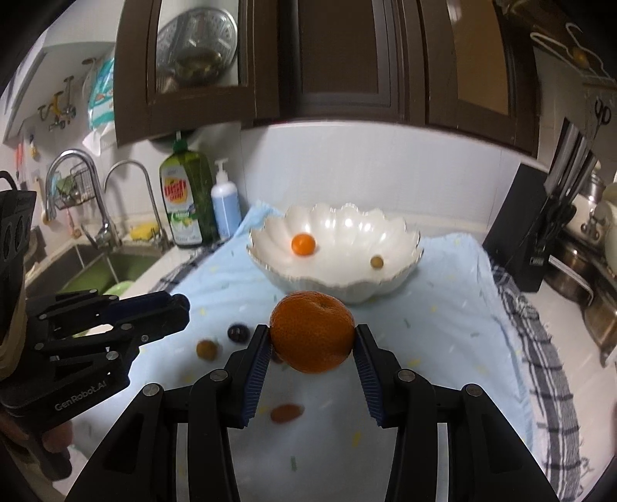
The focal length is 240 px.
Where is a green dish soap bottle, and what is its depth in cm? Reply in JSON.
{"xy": [187, 184], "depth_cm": 42.1}
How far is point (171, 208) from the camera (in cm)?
44.6
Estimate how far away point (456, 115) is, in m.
0.394
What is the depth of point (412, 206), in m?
0.482
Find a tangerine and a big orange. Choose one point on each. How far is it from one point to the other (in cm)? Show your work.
Tangerine: at (303, 243), depth ≈ 42.7 cm
Big orange: at (311, 326), depth ≈ 10.6 cm
Offset across the image ≈ 7.0 cm
Depth offset = 42.7 - 10.6 = 32.1 cm
Total distance = sqrt(offset across the image^2 + depth offset^2) = sqrt(7.0^2 + 32.1^2) = 32.9 cm
